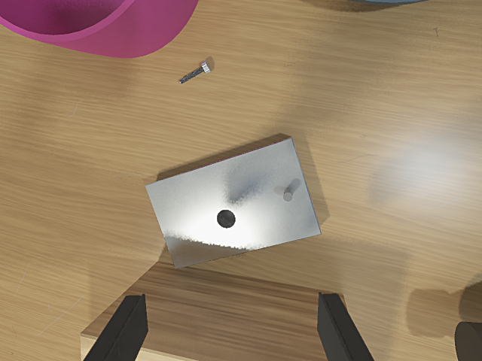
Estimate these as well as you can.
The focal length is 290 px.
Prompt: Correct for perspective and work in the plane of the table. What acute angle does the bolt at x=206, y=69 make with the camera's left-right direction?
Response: 26°.

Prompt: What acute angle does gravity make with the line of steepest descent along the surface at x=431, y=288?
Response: 90°.

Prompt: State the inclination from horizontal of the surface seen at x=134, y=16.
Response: 88°.

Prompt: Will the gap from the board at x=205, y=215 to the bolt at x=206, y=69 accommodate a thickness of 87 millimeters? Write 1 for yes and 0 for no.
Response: 0

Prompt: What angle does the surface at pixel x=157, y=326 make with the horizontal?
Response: 90°.

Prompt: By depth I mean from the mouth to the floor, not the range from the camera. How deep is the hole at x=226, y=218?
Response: 13 millimeters.

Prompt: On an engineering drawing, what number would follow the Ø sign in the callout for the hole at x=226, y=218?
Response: 12 millimeters.

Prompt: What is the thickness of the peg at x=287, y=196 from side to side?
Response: 5 millimeters.

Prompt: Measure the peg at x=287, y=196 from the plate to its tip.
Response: 11 millimeters.

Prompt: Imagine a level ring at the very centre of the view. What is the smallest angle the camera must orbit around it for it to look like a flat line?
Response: 75°.

